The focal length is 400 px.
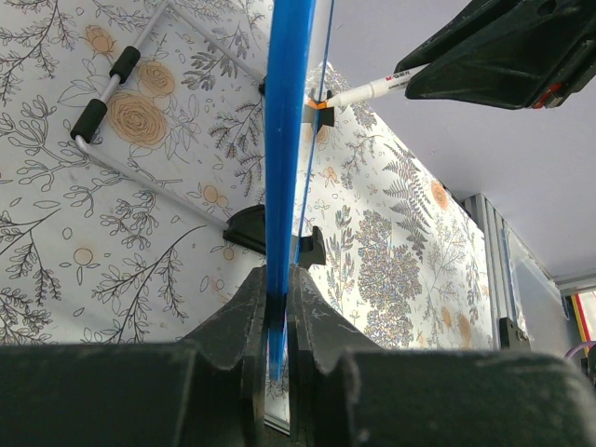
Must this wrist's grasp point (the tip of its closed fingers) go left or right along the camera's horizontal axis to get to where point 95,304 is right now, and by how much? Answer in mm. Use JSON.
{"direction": "left", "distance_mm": 93}

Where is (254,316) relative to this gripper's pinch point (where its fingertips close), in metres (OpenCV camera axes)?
(-0.004, 0.002, -0.053)

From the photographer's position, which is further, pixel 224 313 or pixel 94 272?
pixel 94 272

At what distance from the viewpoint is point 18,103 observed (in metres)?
0.199

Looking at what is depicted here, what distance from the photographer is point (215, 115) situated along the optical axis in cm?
29.3

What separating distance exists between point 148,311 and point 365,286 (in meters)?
0.201

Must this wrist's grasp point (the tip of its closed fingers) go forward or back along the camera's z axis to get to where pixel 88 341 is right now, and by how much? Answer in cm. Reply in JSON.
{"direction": "forward", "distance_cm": 3.6}

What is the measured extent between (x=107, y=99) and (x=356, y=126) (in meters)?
0.279

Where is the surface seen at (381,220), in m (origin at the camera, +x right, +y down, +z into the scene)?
(0.085, -0.003, 0.413)

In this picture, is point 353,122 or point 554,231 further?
point 554,231

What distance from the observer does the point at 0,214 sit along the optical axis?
17.7 cm

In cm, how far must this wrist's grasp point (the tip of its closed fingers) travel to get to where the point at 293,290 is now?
3.5

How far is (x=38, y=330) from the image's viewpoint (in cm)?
17.2

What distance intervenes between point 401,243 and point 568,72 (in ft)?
0.736

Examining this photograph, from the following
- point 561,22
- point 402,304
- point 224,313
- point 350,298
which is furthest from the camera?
point 402,304

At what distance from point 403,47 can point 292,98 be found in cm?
47.0

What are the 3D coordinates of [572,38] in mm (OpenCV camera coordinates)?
(146, -99, 216)

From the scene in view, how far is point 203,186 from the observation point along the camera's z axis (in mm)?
262

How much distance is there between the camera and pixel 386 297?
37.0 centimetres

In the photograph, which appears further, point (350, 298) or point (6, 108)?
point (350, 298)

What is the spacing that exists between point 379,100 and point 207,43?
27.9cm

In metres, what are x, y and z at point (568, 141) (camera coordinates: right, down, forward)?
(0.377, -0.115, 0.564)

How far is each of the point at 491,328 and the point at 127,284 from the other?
18.28 inches

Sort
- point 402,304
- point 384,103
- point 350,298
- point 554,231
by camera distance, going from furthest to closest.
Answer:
1. point 554,231
2. point 384,103
3. point 402,304
4. point 350,298

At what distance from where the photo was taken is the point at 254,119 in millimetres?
321

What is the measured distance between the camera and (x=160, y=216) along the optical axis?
0.233 m

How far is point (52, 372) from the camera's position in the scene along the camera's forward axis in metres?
0.033
